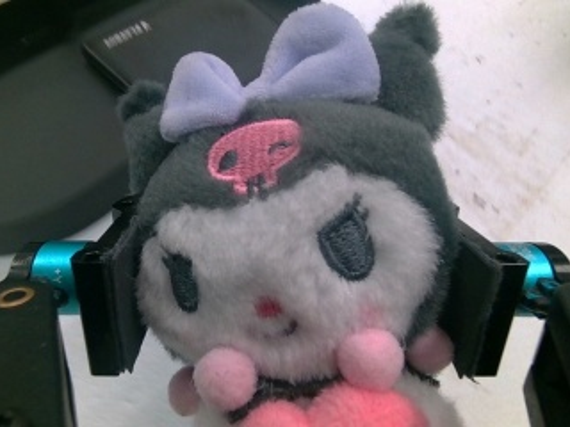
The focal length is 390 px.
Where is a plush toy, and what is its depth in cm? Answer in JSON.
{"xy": [296, 216], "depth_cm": 6.8}
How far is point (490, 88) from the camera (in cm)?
26.4
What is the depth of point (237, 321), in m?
0.072
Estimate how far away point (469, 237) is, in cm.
8.0
